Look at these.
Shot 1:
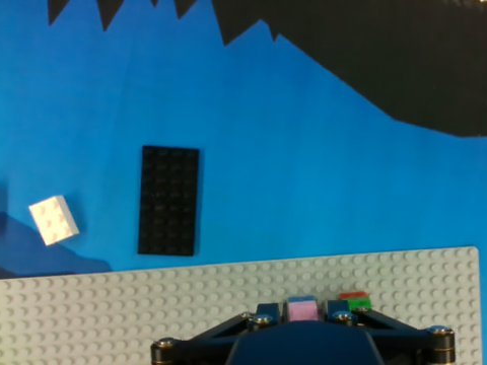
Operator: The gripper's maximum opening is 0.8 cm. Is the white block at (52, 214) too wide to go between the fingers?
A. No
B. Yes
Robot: B.
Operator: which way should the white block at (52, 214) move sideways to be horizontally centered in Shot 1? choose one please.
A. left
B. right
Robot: B.
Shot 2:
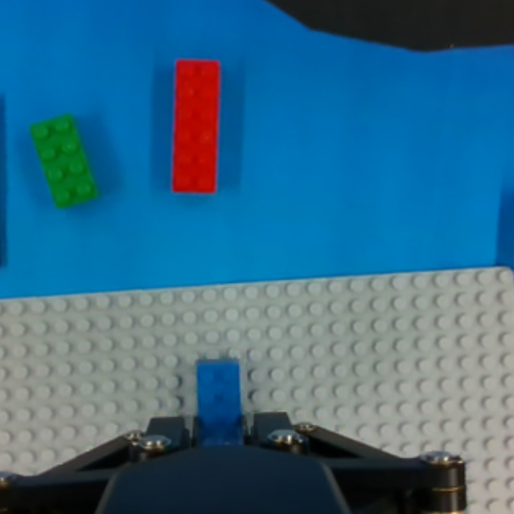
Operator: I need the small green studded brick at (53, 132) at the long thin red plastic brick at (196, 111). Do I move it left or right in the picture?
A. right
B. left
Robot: A.
